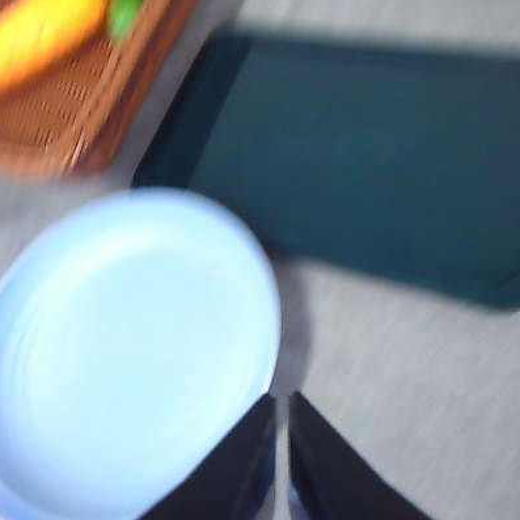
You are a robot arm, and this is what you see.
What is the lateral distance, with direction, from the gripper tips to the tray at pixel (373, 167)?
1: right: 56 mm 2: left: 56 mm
1
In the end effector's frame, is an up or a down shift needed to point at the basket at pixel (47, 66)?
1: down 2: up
2
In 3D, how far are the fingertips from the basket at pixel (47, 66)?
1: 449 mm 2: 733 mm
1
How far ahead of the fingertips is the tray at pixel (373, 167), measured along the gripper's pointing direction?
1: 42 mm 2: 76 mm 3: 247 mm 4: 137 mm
3
